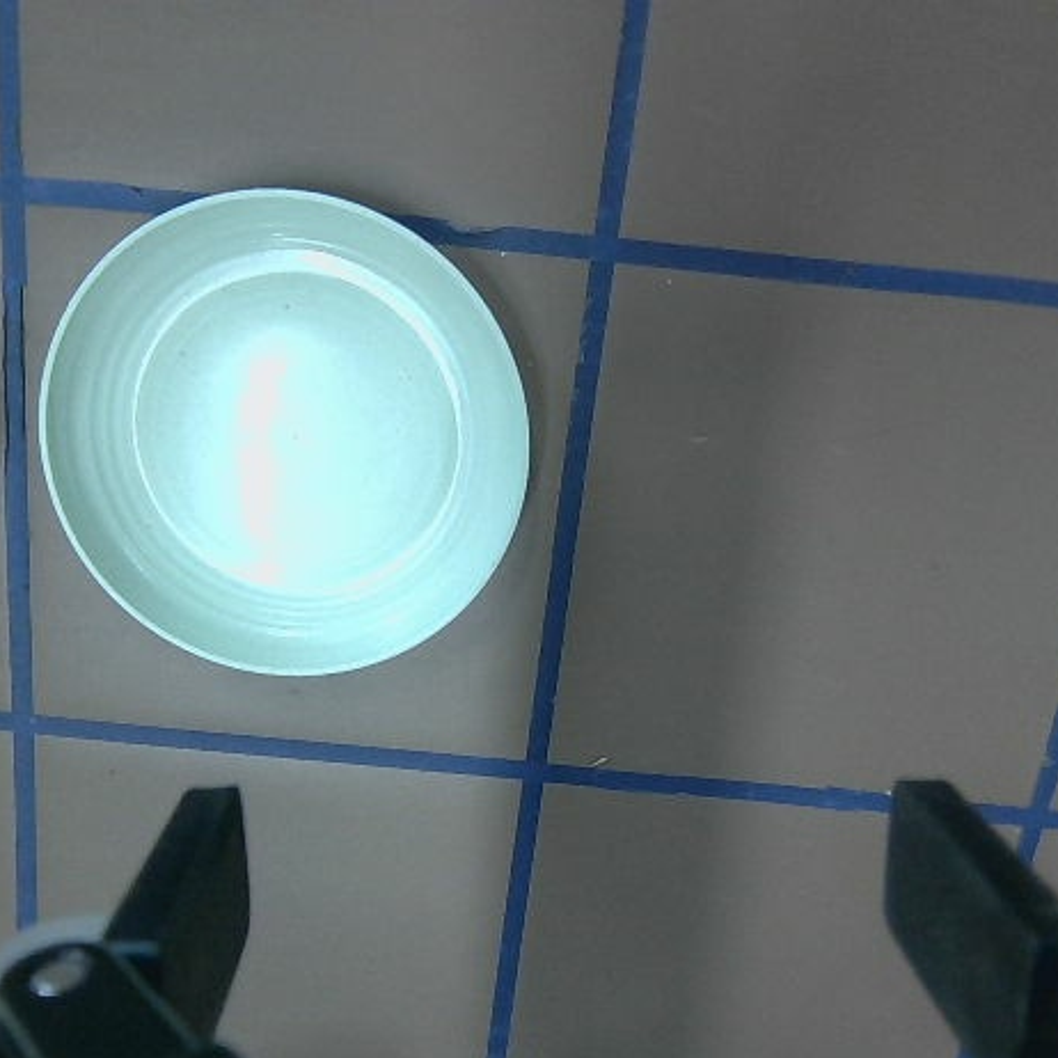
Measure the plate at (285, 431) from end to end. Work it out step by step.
Physical size ≈ 19.4 cm
Edge pixels: (37, 432), (527, 432)
Apparent size = 527 - 37 = 490 px
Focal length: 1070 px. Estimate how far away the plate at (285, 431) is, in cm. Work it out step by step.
Depth = focal length · physical size / apparent size = 1070 · 19.4 / 490 = 42.4 cm
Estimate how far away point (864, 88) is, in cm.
41.0
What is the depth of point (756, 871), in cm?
51.3
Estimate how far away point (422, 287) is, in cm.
41.8
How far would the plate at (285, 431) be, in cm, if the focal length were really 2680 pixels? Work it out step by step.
Depth = focal length · physical size / apparent size = 2680 · 19.4 / 490 = 106.1 cm
